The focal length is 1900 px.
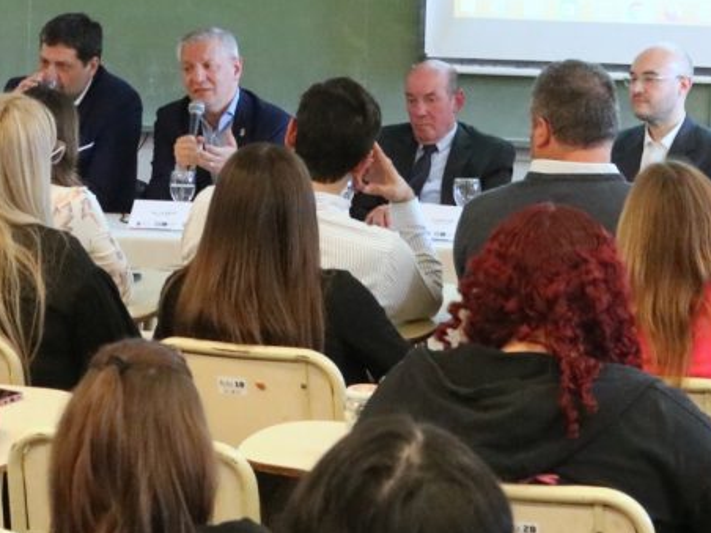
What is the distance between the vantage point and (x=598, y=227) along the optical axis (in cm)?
293

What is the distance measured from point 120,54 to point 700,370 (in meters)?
4.40

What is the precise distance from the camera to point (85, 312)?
414 cm

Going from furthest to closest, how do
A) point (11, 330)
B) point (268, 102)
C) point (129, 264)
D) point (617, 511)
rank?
point (268, 102), point (129, 264), point (11, 330), point (617, 511)

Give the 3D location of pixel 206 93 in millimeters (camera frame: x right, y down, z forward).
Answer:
(-520, -607, 6621)

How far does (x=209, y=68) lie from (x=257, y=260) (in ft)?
9.27

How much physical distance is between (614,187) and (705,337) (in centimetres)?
107

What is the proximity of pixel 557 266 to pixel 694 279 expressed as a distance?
84 centimetres

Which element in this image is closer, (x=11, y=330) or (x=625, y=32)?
(x=11, y=330)

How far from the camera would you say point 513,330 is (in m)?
2.89

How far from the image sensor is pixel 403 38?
293 inches

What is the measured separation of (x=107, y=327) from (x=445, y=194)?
2.44 metres

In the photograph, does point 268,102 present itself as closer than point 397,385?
No

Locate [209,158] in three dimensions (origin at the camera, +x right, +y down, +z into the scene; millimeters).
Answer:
(-459, -343, 5981)

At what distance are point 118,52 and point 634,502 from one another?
524 centimetres

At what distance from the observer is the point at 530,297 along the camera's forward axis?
2852mm

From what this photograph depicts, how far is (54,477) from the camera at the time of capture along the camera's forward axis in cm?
214

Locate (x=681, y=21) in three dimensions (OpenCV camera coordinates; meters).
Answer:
(1.21, -0.92, 7.17)

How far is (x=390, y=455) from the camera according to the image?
1.61 meters

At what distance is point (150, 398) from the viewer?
2.12 metres

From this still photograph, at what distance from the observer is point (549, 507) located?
2714 millimetres

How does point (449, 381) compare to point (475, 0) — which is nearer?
point (449, 381)

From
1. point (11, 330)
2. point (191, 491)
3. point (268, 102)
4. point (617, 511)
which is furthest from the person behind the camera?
point (268, 102)
